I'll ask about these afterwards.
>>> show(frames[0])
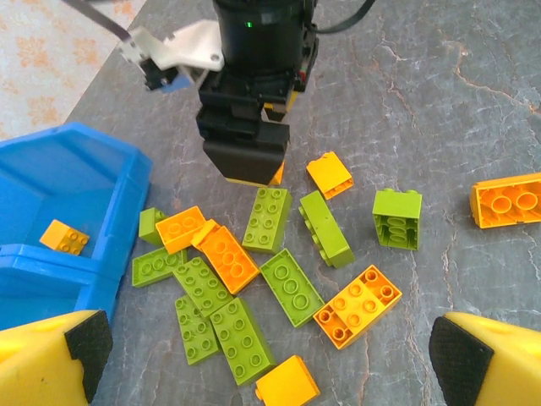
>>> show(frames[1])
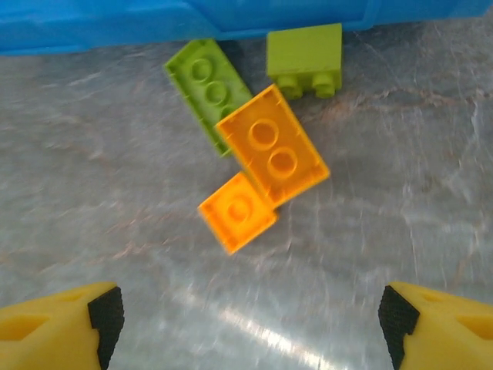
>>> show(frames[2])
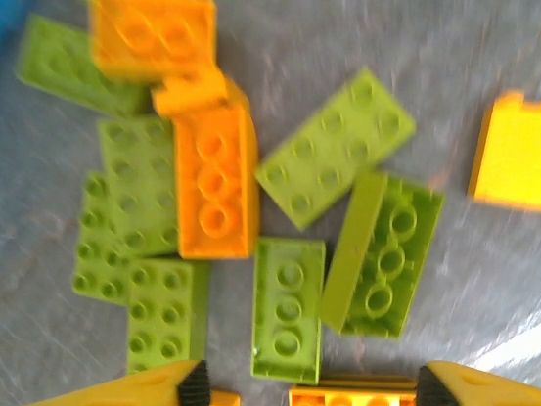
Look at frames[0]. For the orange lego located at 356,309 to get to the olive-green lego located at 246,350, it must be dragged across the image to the left.
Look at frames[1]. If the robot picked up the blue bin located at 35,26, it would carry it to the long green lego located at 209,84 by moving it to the right in the frame.
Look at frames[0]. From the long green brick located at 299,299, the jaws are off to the left as seen in the photo.
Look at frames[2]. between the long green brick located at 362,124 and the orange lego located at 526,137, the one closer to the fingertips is the long green brick.
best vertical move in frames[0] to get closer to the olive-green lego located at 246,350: down
